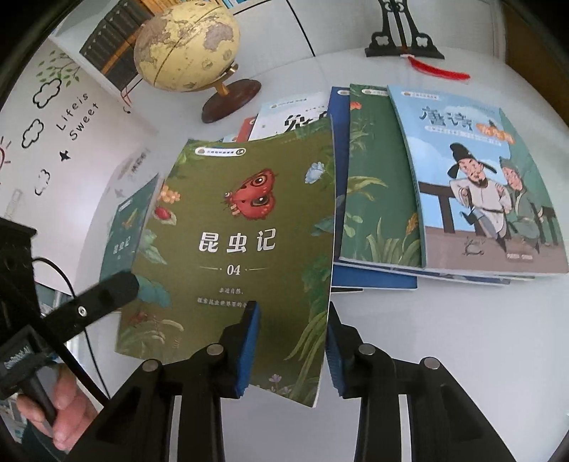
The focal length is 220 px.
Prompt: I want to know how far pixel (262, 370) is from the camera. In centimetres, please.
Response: Estimated at 11.6 cm.

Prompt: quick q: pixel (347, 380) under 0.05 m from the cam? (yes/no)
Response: No

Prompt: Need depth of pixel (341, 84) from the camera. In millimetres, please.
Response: It's about 247 mm away.

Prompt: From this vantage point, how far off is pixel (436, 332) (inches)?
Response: 4.5 in from the camera.

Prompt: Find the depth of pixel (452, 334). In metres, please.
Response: It's roughly 0.108 m from the lens.

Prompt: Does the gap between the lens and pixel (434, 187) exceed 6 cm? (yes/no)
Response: Yes

